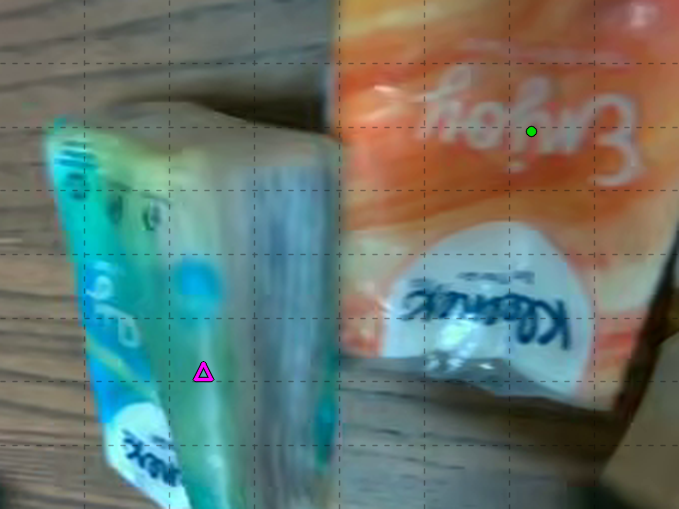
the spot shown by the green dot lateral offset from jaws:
Right by 3.1 cm.
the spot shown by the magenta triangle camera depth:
9.5 cm.
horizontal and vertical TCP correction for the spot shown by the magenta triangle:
Left by 1.5 cm, up by 1.8 cm.
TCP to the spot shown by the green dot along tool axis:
1.8 cm.
